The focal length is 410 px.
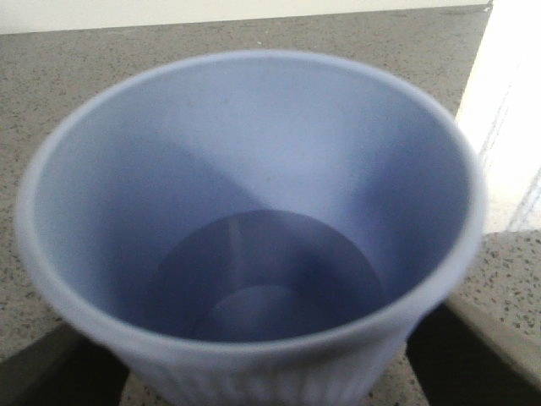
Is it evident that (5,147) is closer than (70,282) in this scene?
No

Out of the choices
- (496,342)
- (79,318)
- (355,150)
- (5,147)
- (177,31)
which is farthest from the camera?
(177,31)

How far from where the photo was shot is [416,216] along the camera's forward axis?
89 mm

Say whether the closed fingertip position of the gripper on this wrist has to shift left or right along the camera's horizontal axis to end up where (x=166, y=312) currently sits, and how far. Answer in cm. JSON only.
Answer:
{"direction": "left", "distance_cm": 3.3}

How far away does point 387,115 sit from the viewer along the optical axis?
9.4 centimetres

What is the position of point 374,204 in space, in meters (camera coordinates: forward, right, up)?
(0.106, 0.026, -0.003)

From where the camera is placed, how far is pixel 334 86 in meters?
0.102

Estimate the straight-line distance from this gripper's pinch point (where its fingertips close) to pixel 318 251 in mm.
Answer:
31

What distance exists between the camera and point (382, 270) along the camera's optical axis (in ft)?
0.371

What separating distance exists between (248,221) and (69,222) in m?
0.062

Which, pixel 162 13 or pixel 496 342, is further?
pixel 162 13

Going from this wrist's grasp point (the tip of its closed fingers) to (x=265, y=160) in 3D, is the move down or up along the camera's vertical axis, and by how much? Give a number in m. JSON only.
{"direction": "up", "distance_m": 0.042}

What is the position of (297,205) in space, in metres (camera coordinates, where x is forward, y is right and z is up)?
(0.129, 0.007, -0.004)

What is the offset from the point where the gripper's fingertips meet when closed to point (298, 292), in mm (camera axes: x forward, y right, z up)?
(42, 9, -6)

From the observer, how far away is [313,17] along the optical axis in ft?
1.271

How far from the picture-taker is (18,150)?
0.835 ft

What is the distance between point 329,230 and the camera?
5.15 inches

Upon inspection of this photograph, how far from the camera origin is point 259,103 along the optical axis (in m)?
0.110

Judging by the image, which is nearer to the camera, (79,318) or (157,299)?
(79,318)

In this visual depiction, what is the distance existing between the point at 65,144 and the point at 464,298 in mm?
162

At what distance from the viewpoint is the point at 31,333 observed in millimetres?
168

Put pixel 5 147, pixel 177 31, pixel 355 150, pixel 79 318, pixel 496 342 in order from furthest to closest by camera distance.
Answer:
1. pixel 177 31
2. pixel 5 147
3. pixel 355 150
4. pixel 496 342
5. pixel 79 318

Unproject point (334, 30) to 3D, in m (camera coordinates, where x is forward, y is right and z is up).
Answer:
(0.365, 0.053, 0.143)

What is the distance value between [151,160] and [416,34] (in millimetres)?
322

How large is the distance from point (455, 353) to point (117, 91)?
0.299ft

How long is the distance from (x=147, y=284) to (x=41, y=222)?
43mm

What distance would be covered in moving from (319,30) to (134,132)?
30.6 centimetres
